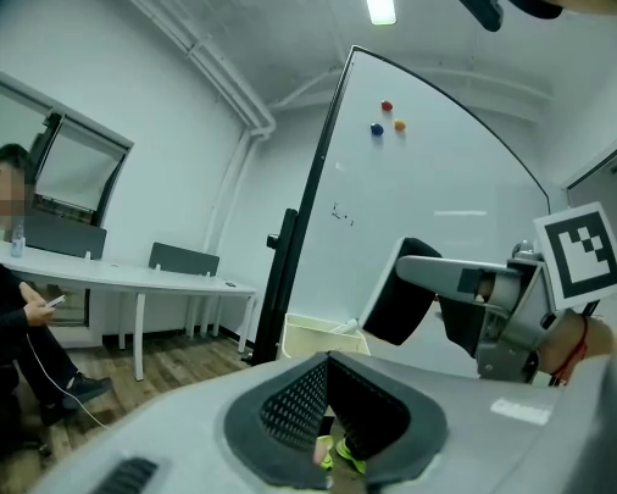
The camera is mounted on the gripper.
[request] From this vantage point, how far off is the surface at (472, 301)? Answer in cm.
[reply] Maybe 10.4 centimetres.
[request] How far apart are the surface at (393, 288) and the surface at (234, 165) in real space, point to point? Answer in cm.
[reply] Around 255.2 centimetres, point to point.
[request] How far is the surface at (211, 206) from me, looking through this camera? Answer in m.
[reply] Its depth is about 2.100 metres.
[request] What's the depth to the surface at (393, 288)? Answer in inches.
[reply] About 6.5 inches.
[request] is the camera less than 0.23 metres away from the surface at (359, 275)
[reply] No
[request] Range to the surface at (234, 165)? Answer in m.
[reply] Roughly 2.226 metres.
